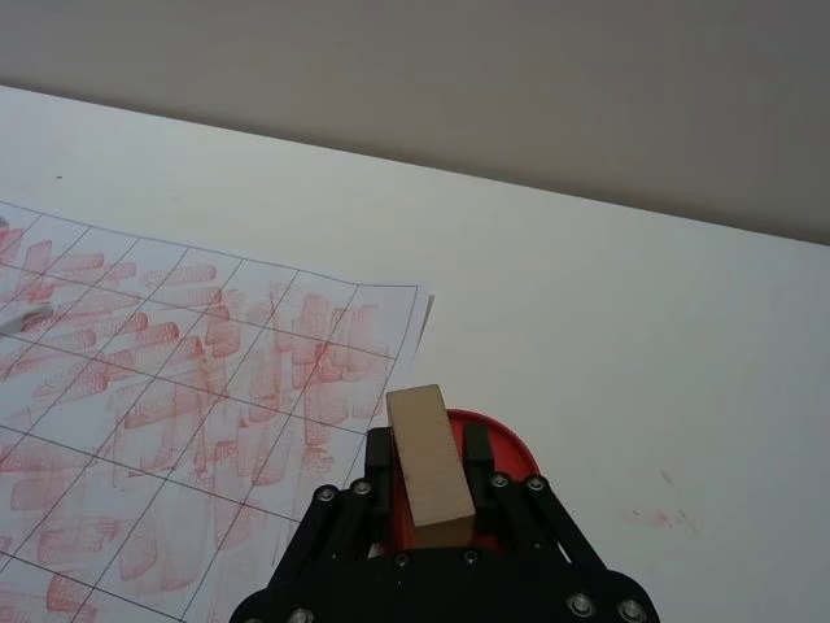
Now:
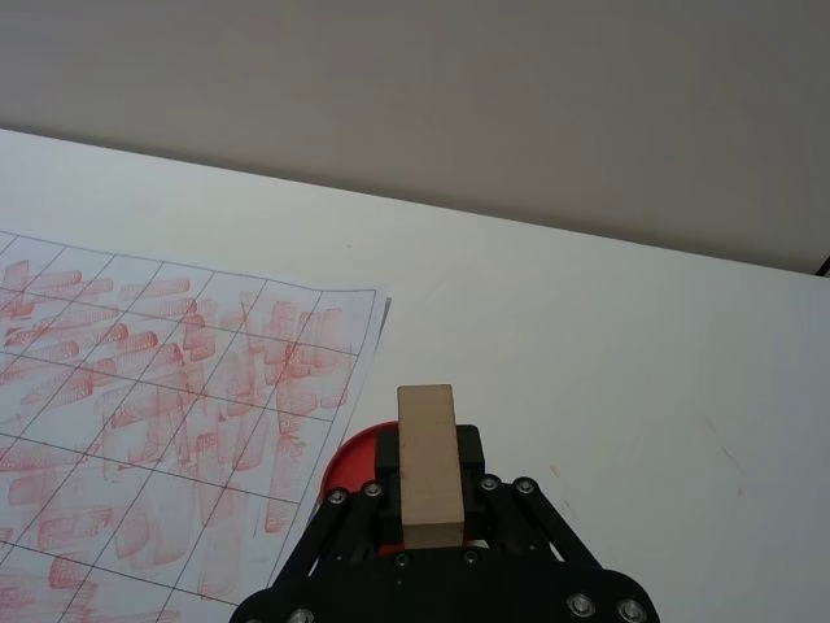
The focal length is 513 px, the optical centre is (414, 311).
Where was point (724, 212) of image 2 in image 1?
out of view
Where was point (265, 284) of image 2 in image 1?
[296, 275]
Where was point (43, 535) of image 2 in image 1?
[43, 547]
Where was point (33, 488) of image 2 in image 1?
[37, 492]
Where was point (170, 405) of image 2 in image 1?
[188, 406]
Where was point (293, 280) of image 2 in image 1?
[327, 272]
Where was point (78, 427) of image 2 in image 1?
[89, 426]
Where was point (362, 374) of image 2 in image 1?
[400, 381]
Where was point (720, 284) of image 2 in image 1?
out of view
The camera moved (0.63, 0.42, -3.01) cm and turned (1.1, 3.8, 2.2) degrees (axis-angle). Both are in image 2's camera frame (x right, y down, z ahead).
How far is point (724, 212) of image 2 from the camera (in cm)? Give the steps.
In image 1: out of view, so can't triangulate
Depth ≈ 27.8 cm
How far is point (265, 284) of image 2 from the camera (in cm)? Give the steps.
In image 1: (296, 275)
Lens distortion: small
Without the rotation = (296, 275) rotated by (-1.1, -3.8, -2.2) degrees = (259, 290)
Parallax in x = 259 − 265 = -6 px, too small to triangulate
Depth ≈ 28.2 cm
